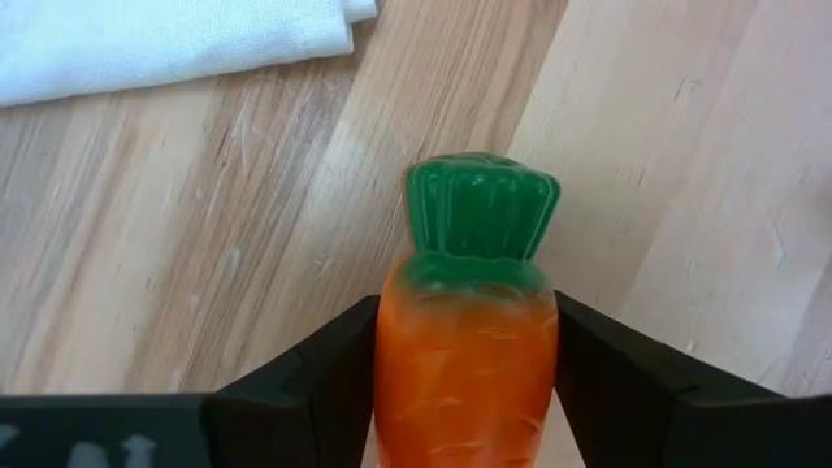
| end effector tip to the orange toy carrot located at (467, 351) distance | 2.9 centimeters |
